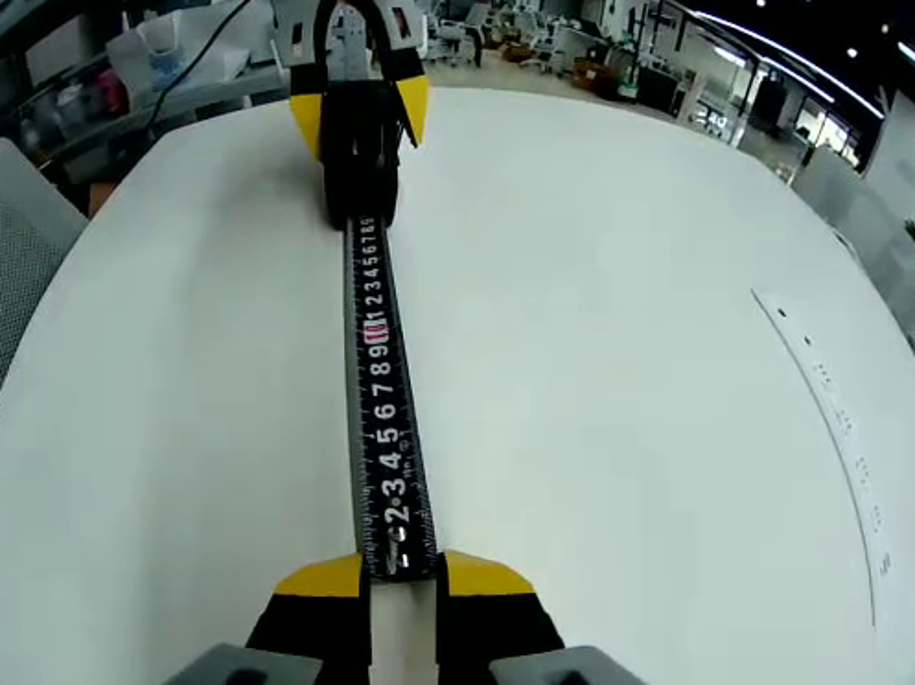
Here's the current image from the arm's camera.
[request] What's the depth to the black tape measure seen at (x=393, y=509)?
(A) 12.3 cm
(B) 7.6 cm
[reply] (A) 12.3 cm
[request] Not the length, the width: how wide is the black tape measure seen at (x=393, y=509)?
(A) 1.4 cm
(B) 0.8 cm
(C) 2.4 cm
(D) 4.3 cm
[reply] (C) 2.4 cm
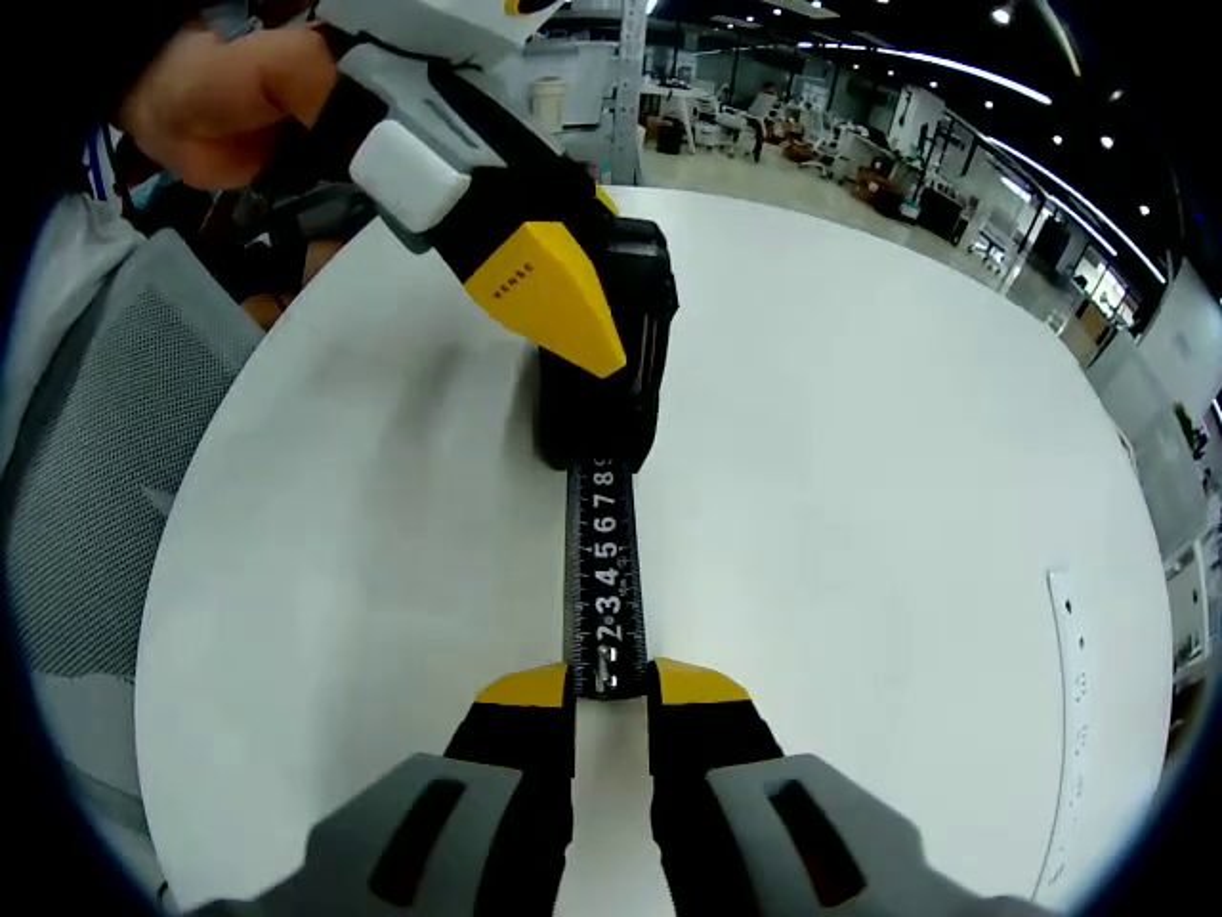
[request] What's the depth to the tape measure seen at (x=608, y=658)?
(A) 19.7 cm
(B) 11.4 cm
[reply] (B) 11.4 cm
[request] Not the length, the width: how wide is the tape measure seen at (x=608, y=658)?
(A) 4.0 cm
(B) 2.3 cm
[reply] (B) 2.3 cm
